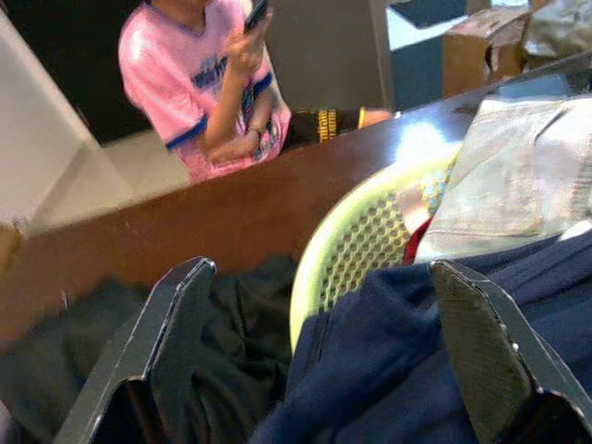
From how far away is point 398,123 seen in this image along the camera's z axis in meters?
0.550

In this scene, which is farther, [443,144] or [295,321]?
[443,144]

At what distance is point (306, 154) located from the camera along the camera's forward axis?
56.4 cm

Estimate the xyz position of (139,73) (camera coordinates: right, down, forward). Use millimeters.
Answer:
(-356, -330, 832)

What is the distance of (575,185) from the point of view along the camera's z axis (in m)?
0.234

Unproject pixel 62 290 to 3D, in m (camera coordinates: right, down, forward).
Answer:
(-0.318, 0.091, 0.504)

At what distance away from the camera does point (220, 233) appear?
487mm

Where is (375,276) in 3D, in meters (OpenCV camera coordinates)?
(0.040, 0.028, 0.202)

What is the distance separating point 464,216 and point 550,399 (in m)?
0.228

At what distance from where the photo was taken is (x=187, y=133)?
92.7cm

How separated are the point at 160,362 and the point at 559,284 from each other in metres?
0.205

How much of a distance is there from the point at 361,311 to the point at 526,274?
96 mm

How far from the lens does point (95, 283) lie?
492 mm

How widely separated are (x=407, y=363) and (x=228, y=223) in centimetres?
35.7

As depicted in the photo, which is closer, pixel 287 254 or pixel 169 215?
pixel 287 254

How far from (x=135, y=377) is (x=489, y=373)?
70 millimetres

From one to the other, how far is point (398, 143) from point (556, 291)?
34.8 cm

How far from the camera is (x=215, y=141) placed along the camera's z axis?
0.963 m

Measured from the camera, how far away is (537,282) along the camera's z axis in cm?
20.1

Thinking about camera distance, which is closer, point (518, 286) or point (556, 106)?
point (518, 286)

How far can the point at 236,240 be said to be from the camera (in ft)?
1.535

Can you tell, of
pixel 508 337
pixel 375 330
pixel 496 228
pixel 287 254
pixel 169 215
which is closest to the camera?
pixel 508 337

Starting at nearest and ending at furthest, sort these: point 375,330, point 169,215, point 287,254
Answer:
1. point 375,330
2. point 287,254
3. point 169,215
